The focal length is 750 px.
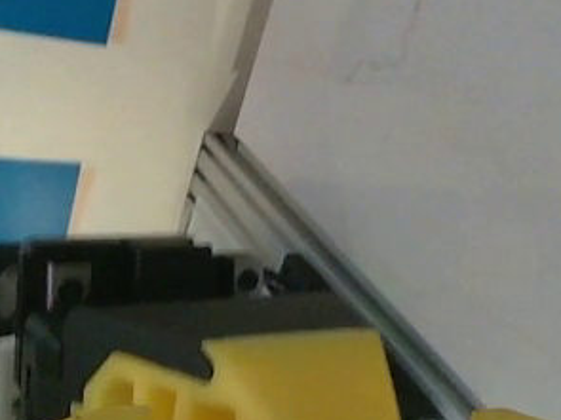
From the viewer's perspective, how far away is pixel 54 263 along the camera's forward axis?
170mm

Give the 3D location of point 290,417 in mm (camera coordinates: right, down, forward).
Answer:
(2, 31, 115)

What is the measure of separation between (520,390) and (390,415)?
1.132ft

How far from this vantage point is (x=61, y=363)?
0.149m

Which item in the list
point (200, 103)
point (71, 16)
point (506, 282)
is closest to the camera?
point (506, 282)

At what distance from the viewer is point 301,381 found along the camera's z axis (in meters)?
0.120

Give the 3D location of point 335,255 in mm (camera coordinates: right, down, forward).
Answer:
(44, 36, 599)

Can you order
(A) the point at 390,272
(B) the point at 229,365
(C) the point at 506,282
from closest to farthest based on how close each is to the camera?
1. (B) the point at 229,365
2. (C) the point at 506,282
3. (A) the point at 390,272

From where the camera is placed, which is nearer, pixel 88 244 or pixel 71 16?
pixel 88 244

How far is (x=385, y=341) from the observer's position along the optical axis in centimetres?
53.9

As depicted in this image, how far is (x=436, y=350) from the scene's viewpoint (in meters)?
0.498

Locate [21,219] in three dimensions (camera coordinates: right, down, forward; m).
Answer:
(-0.257, 0.009, 0.752)

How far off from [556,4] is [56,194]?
52.0cm

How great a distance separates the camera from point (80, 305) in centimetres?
17.2

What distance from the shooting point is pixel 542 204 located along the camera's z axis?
427mm

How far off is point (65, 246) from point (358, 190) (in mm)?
418

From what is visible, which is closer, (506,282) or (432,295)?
(506,282)

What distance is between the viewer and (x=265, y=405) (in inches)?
4.54

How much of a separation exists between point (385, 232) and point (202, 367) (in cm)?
43.3

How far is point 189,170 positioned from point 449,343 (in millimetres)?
408

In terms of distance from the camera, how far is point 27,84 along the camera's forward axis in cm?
68.5

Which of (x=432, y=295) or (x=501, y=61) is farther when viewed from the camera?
(x=432, y=295)

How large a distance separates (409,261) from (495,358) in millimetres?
96
